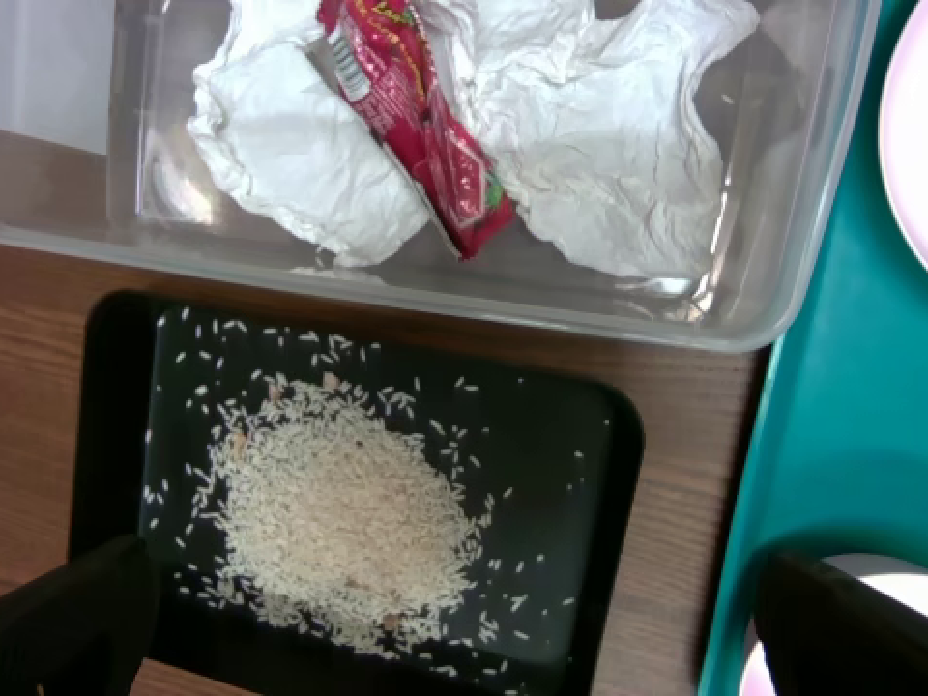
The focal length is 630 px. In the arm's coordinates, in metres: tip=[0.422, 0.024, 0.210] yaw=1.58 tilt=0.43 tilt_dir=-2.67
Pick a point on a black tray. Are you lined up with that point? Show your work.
Black tray: pixel (550, 416)
Going straight down, the gripper lands at: (545, 387)
Offset right in the picture ≈ 0.002 m
Offset up in the picture ≈ -0.014 m
Picture right, in the arm's axes = (cos(yaw), sin(yaw)) = (cos(1.58), sin(1.58)) = (-0.009, 1.000)
Picture up, in the arm's axes = (-sin(yaw), cos(yaw)) = (-1.000, -0.009)
Move = offset right × picture right + offset up × picture up = 0.002 × (-0.009, 1.000) + (-0.014) × (-1.000, -0.009) = (0.014, 0.002) m
New position = tip + move = (0.422, 0.024) + (0.014, 0.002) = (0.436, 0.026) m
Distance to move = √(0.014² + 0.002²) = 0.014 m
Lined up (within 0.02 m)? 0.014 < 0.02, so yes
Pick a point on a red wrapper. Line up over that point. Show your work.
Red wrapper: pixel (374, 31)
Going straight down, the gripper lands at: (545, 387)
Offset right in the picture ≈ -0.074 m
Offset up in the picture ≈ 0.155 m
Picture right, in the arm's axes = (cos(yaw), sin(yaw)) = (cos(1.58), sin(1.58)) = (-0.009, 1.000)
Picture up, in the arm's axes = (-sin(yaw), cos(yaw)) = (-1.000, -0.009)
Move = offset right × picture right + offset up × picture up = -0.074 × (-0.009, 1.000) + 0.155 × (-1.000, -0.009) = (-0.154, -0.075) m
New position = tip + move = (0.422, 0.024) + (-0.154, -0.075) = (0.268, -0.051) m
Distance to move = √((-0.154)² + (-0.075)²) = 0.171 m
Lined up to begin with (within 0.02 m)? 0.171 ≥ 0.02, so no
